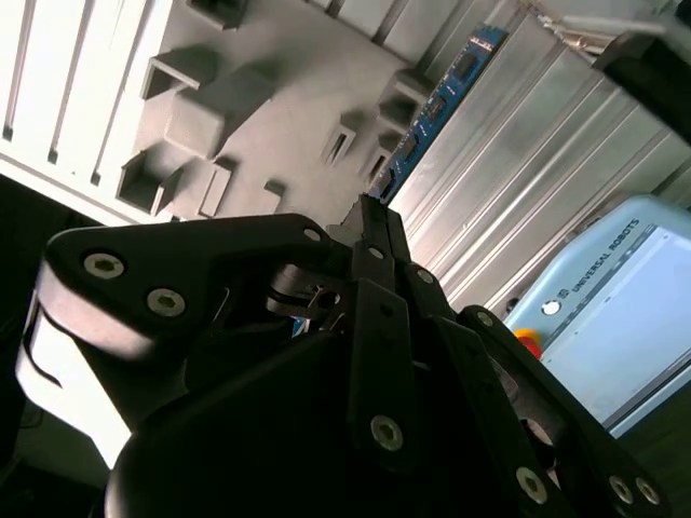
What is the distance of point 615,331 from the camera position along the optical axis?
1.382 ft

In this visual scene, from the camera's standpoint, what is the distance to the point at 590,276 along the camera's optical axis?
37.5cm

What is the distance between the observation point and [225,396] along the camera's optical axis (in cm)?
6.6

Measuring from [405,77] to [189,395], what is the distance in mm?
300

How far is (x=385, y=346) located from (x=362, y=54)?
0.292 m

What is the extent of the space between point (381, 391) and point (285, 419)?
0.018 meters

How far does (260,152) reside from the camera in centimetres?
36.6

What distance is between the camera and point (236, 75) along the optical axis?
31.0 cm

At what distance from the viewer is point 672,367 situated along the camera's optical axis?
1.511 feet

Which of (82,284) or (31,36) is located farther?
(31,36)

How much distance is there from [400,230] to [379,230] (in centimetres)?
1.2

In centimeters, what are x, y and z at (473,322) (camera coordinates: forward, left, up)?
(12.2, -3.7, -1.9)

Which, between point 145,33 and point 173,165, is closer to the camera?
point 145,33

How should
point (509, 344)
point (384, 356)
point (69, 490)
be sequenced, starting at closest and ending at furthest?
point (384, 356)
point (509, 344)
point (69, 490)

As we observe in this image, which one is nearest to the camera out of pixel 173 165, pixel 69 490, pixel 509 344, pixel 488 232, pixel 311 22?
pixel 509 344

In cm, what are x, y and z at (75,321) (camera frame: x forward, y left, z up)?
(7.0, 4.5, -1.1)

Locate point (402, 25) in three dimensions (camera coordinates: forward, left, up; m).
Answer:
(0.316, -0.043, 0.171)

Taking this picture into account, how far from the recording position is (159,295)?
0.074 meters

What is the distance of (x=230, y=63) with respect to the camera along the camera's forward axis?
32.9 cm

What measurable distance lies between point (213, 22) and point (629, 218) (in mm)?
348

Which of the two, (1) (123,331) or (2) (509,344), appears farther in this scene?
(2) (509,344)

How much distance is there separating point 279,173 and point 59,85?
19.3 cm

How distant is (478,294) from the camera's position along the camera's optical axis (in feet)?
1.443
